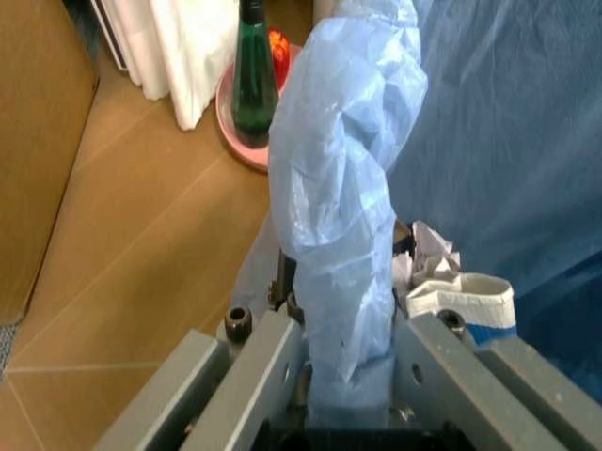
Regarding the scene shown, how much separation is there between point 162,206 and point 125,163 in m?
0.088

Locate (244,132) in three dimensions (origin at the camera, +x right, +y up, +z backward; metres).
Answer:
(-0.087, 0.112, -0.492)

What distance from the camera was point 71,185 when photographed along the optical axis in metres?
0.466

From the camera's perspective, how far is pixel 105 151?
19.37 inches

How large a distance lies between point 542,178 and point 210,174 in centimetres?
42.6

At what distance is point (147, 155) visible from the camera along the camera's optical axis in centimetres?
49.5

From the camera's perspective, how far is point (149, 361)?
0.391 m

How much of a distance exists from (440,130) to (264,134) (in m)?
0.340

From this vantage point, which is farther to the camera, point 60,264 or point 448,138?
point 60,264

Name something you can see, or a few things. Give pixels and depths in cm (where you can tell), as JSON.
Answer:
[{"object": "pink tray", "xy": [239, 140], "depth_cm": 50.3}, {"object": "blue bag", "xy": [343, 215]}, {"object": "green spray bottle", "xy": [252, 76], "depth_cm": 43.2}]

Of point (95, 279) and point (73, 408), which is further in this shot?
point (95, 279)

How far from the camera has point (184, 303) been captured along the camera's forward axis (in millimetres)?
419

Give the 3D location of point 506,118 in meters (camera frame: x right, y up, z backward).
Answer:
(0.124, 0.048, -0.179)

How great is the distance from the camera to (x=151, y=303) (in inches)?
16.33

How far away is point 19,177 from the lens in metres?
0.373

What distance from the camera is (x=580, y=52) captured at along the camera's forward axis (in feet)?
0.492

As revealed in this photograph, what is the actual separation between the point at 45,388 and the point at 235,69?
390 mm

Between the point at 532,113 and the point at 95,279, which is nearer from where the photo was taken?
the point at 532,113
